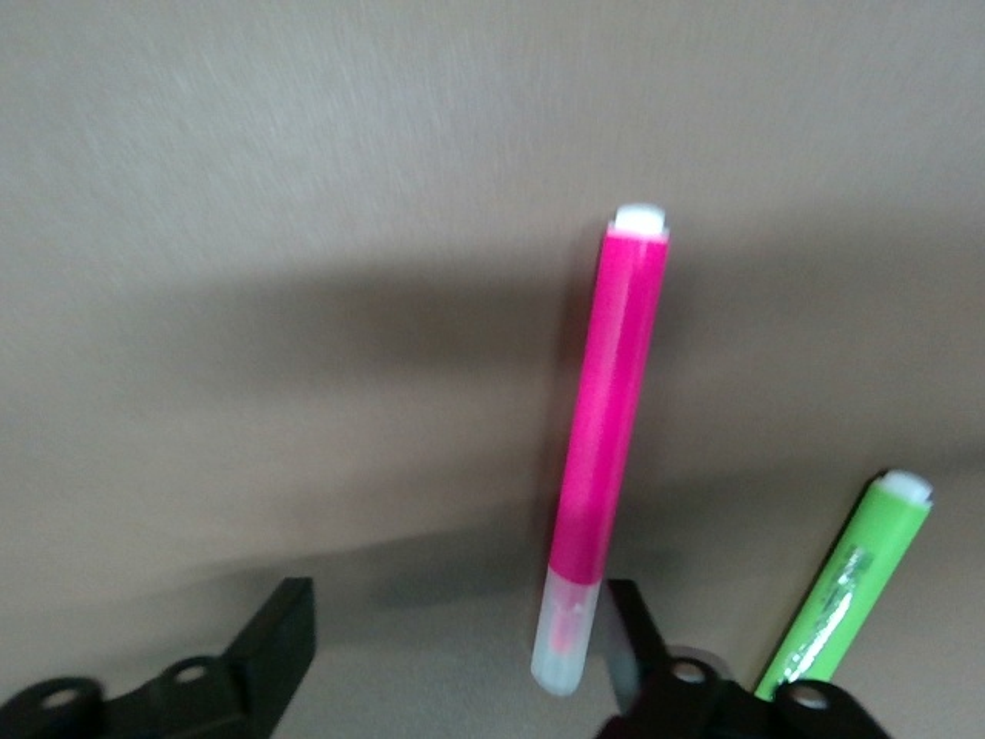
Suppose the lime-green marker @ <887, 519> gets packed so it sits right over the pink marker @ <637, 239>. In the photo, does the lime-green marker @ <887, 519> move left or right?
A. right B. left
B
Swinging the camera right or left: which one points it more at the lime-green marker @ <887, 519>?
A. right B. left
A
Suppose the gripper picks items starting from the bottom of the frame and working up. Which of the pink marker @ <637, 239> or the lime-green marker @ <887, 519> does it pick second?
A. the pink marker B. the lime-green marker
A
